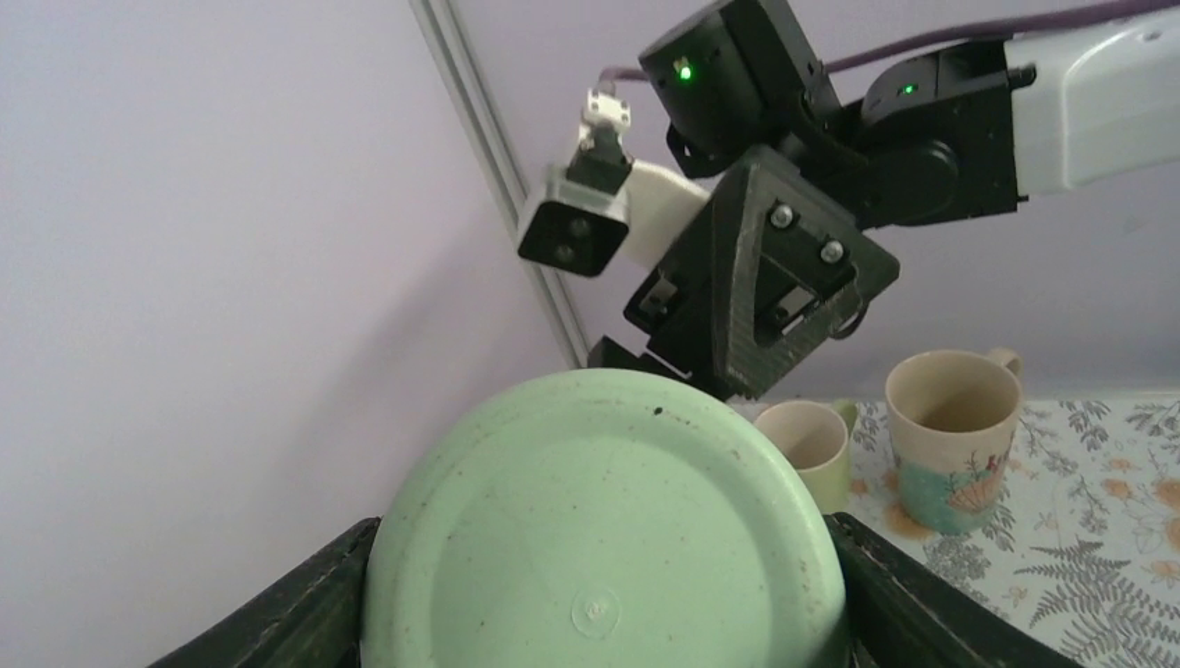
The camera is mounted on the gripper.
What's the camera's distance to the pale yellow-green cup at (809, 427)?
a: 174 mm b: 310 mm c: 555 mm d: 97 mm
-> c: 555 mm
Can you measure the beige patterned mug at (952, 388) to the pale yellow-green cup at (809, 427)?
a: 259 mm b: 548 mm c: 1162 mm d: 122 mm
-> d: 122 mm
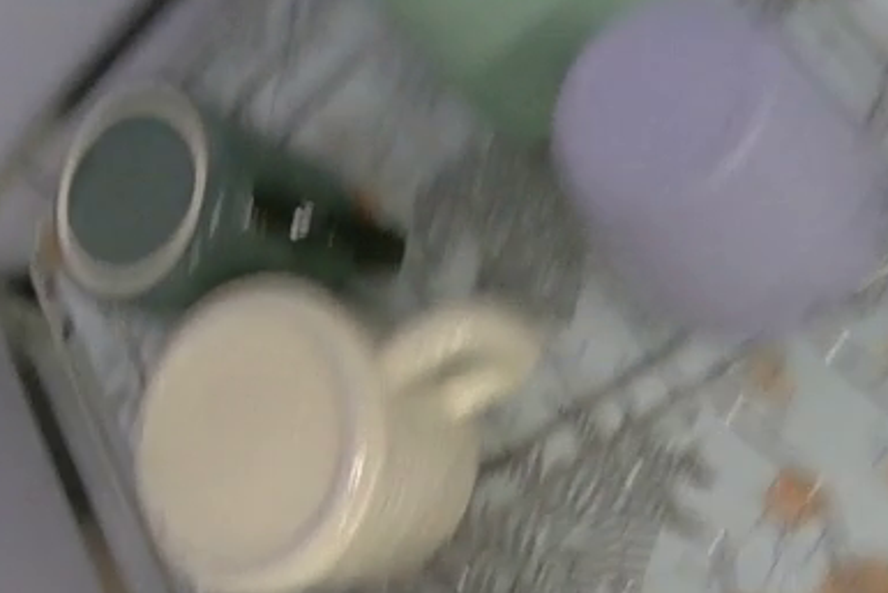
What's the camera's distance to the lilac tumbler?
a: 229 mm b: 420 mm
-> a: 229 mm
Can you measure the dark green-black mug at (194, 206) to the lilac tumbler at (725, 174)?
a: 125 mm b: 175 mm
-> b: 175 mm
